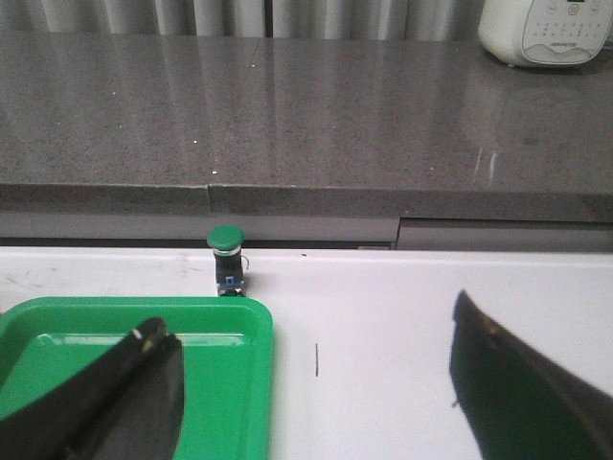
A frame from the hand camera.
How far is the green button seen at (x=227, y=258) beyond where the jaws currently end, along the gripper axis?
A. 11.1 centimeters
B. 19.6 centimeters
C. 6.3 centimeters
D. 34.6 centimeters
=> D. 34.6 centimeters
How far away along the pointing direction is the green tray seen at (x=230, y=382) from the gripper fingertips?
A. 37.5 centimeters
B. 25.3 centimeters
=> B. 25.3 centimeters
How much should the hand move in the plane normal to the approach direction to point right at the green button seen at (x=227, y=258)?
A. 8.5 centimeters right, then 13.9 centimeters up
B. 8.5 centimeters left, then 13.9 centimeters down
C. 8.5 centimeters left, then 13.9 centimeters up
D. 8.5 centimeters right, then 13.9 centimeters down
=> B. 8.5 centimeters left, then 13.9 centimeters down
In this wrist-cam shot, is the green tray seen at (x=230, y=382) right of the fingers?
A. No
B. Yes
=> A. No
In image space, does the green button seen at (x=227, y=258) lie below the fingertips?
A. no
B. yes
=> A. no
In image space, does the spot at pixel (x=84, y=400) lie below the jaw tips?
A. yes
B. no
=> A. yes
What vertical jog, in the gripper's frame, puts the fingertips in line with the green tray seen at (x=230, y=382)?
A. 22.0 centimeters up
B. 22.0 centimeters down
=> B. 22.0 centimeters down
